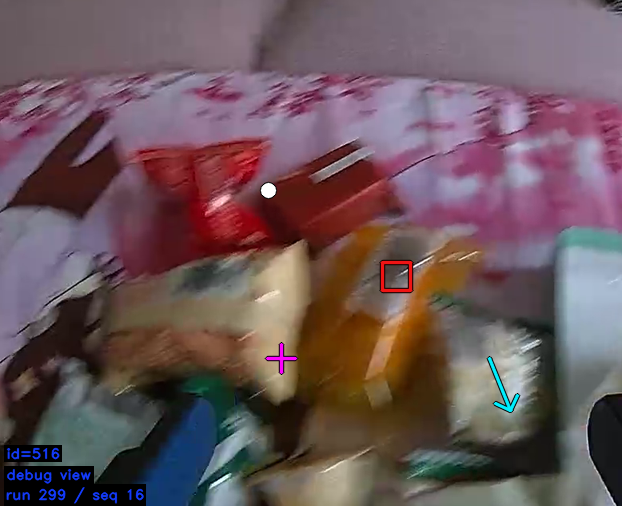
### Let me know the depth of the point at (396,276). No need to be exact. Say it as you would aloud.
nineteen centimetres

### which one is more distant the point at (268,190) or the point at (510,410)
the point at (268,190)

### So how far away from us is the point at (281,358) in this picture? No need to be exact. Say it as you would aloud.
eighteen centimetres

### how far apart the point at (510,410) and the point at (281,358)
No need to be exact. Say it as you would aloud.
nine centimetres

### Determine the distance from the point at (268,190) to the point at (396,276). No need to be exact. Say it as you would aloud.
ten centimetres

